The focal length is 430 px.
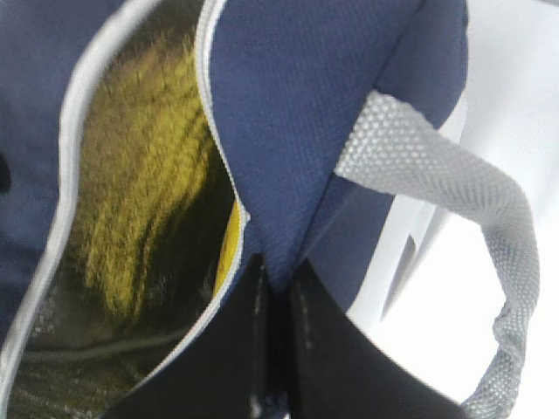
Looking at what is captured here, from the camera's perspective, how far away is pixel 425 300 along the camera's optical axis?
34.1 cm

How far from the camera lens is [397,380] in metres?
0.064

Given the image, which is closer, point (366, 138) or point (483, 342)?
point (366, 138)

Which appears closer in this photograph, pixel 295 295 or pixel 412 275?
pixel 295 295

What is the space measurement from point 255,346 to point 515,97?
0.343 metres

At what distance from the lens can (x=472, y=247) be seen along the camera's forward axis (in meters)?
0.335

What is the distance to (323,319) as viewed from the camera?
8.4cm

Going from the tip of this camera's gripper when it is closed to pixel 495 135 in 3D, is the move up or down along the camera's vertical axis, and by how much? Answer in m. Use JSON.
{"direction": "up", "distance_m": 0.071}

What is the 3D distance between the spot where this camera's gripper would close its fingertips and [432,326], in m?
0.258

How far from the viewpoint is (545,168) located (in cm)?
32.7

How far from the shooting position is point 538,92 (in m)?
0.337

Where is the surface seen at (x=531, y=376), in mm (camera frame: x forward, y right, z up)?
(308, 179, -131)

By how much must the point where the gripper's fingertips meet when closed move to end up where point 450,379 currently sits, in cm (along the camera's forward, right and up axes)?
(20.5, 12.8, -11.5)

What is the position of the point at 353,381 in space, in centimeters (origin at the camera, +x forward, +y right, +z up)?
(6.4, 1.1, -2.8)

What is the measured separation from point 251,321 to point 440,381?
0.300 m

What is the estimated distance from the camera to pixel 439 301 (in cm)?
33.7

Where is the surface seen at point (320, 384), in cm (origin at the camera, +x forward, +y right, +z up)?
(6.3, 0.6, -2.8)

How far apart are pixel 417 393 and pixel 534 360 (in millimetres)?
311

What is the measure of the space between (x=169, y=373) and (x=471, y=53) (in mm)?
370

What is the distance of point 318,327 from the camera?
3.19 inches

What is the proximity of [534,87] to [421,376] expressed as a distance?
242 mm

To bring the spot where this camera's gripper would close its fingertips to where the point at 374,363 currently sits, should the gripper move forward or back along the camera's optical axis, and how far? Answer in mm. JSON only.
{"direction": "back", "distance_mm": 52}

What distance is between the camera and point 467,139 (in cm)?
34.9
